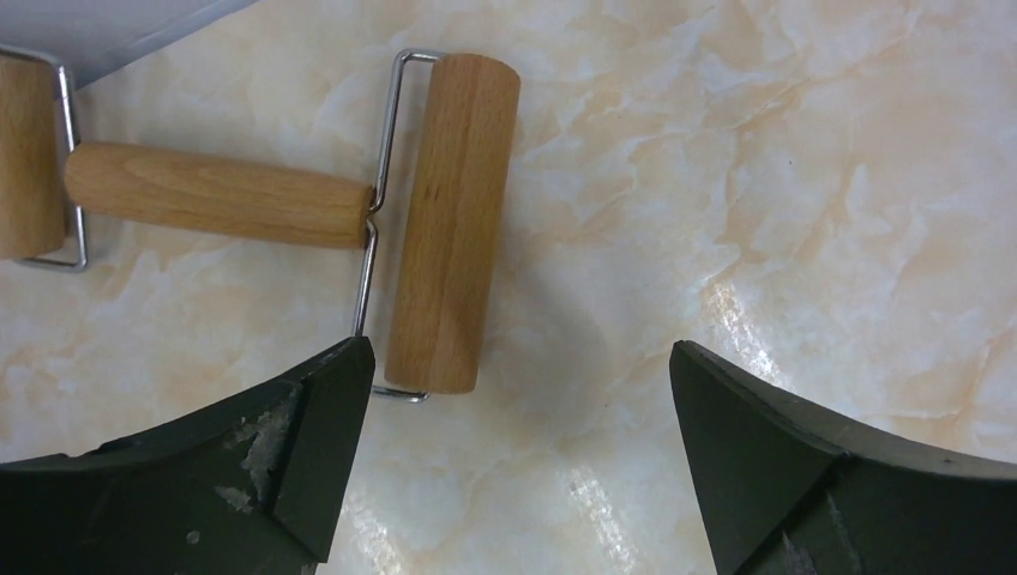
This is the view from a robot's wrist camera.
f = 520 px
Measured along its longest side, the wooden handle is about 9.2 cm.
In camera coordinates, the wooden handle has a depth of 15.8 cm.
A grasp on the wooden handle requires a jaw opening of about 2.4 cm.
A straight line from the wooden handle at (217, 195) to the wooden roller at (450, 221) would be 7.2 cm long.
